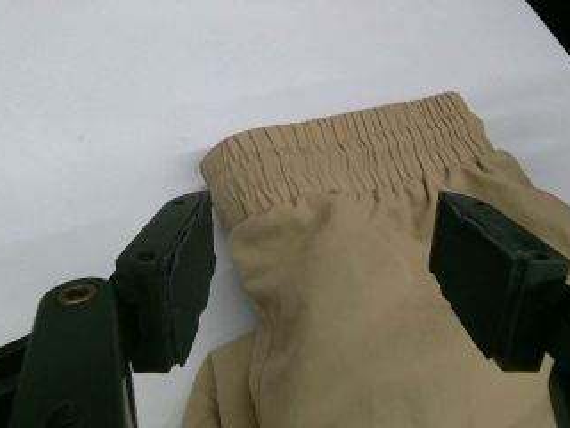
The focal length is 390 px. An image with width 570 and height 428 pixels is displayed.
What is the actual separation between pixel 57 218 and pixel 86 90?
81 mm

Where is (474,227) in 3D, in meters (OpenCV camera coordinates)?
(0.042, 0.003, 0.085)

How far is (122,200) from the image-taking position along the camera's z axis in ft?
0.671

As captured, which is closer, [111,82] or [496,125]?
[111,82]

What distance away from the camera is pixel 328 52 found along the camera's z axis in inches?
11.66

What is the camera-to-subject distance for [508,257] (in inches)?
2.86

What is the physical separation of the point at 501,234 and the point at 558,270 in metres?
0.013

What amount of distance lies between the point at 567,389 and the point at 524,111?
1.144 feet

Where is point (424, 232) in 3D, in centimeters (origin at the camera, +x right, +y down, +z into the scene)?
(8.8, 1.2, 24.1)

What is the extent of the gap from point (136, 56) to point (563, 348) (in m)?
0.259

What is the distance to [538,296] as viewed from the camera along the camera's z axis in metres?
0.071

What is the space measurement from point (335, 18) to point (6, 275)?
0.287 m

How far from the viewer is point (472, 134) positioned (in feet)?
0.940

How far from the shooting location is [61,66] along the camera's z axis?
0.227 metres

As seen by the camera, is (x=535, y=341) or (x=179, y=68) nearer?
(x=535, y=341)

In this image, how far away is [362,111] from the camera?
268mm

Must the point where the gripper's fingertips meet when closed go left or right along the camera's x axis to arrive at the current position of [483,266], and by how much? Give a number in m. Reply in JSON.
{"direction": "right", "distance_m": 0.029}

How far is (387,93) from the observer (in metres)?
0.297

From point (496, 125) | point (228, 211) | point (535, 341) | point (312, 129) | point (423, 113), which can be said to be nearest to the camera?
point (535, 341)

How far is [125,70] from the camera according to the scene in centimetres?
23.8

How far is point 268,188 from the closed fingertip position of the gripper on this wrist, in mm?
108

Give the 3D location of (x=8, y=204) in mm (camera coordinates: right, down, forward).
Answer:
(-133, -5, 188)

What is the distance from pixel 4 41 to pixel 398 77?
26.5 centimetres

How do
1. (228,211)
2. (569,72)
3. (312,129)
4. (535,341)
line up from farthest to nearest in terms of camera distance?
1. (569,72)
2. (312,129)
3. (228,211)
4. (535,341)

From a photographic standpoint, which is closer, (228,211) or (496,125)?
(228,211)

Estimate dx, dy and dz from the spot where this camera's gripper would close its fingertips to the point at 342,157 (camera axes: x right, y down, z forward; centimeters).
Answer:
(2.4, -3.8, 13.8)

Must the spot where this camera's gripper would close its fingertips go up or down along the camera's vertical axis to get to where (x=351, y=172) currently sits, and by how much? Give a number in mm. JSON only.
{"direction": "up", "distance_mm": 29}
